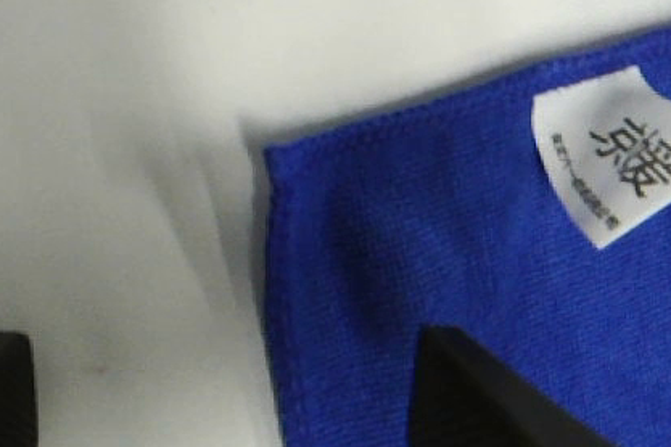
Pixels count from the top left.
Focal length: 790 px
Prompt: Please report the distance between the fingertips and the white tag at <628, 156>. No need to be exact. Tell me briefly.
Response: From the end effector fingertips to the white tag at <628, 156> it is 0.08 meters.

